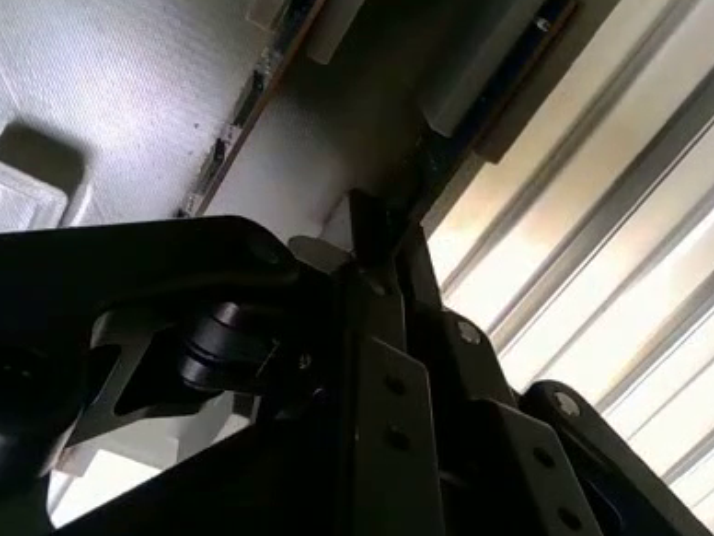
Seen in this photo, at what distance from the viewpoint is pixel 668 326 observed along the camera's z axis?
0.192 metres

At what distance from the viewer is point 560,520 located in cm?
7.9

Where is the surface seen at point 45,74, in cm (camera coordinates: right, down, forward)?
(-6.0, -3.7, 13.8)

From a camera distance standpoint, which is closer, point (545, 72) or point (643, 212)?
point (545, 72)

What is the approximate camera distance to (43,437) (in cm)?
6.8

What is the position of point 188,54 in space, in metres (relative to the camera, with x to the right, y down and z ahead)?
(-0.032, -0.041, 0.138)

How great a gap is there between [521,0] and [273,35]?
4.3 centimetres

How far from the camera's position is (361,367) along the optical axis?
0.293 feet

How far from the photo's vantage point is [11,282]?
8.3 cm

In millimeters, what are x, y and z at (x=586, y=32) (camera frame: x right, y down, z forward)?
(37, -39, 120)

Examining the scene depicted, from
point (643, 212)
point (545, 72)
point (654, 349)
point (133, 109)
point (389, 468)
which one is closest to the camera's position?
point (389, 468)

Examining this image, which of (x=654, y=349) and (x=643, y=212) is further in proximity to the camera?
(x=654, y=349)

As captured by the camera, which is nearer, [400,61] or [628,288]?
[400,61]

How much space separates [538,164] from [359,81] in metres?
0.047

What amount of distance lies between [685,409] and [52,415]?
18.7 cm

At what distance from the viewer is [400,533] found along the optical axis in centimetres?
6.7

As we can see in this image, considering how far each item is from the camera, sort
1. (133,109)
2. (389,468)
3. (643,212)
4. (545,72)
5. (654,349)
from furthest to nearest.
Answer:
(654,349), (643,212), (133,109), (545,72), (389,468)

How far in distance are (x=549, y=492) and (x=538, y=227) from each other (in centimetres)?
9.9

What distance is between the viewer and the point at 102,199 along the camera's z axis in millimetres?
152

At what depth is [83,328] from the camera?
0.082 m

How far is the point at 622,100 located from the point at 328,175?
2.59 inches

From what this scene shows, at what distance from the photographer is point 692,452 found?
8.57 inches

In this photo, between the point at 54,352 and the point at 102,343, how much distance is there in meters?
0.015
